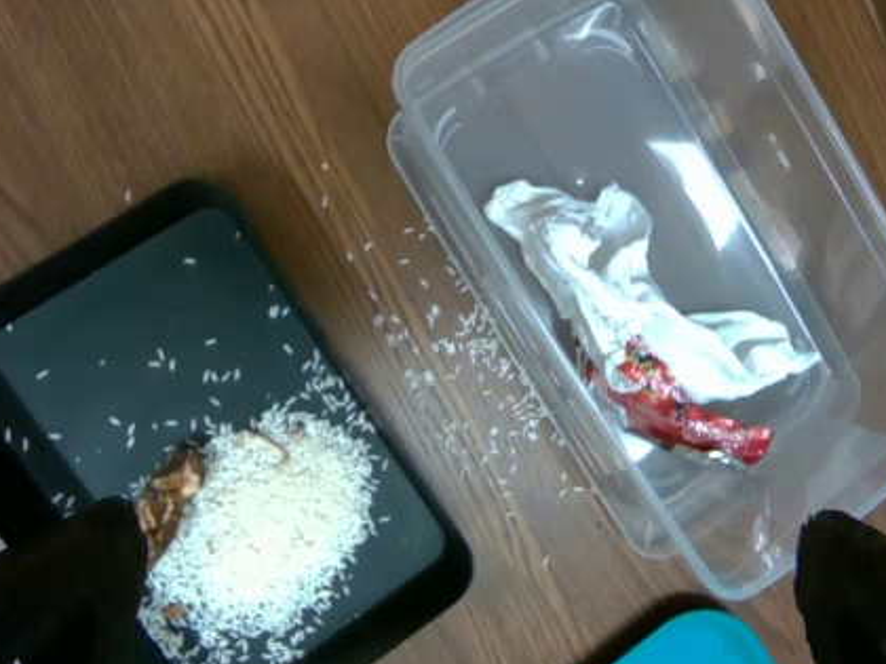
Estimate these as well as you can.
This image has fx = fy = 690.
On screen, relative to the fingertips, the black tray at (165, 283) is higher.
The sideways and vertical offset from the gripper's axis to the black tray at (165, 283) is 17 centimeters to the left and 9 centimeters down.
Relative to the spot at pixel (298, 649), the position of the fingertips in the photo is higher.
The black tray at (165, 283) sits 34 centimeters from the gripper's fingertips.
